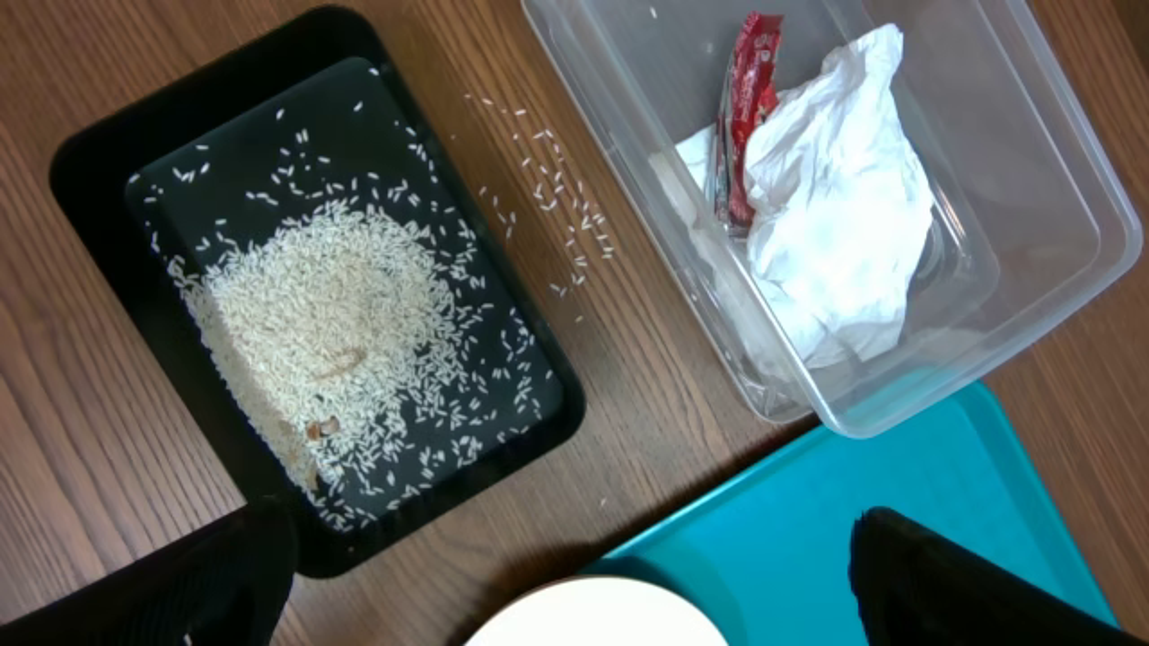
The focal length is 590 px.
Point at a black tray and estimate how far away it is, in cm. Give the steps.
Position in the image: (140, 142)
Opposite edges: (192, 76), (447, 508)
Span in the image = √((447 − 192)² + (508 − 76)²) = 502 px
True span ≈ 28.6 cm
Distance = focal length × true span ÷ span in the image = 590 × 28.6 ÷ 502 = 33.6 cm
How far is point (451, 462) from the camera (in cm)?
35.2
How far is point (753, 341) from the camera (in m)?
0.35
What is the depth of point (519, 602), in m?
0.33
